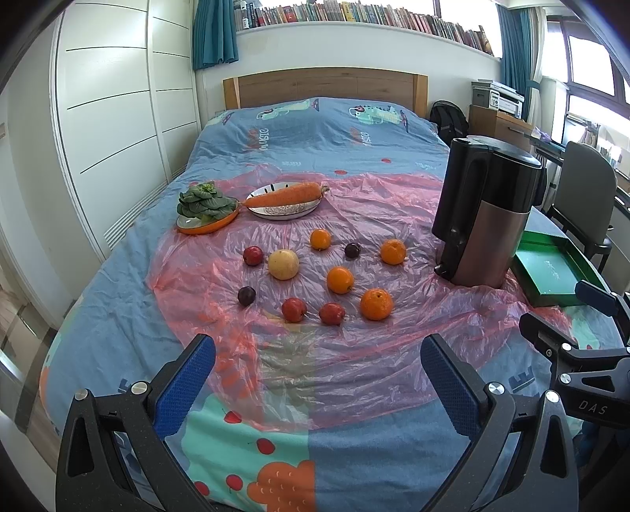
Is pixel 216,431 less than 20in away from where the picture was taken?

Yes.

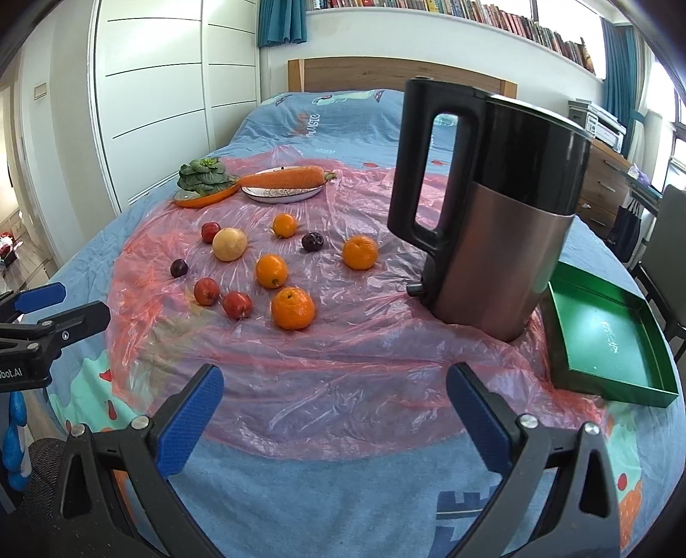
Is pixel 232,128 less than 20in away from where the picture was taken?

No.

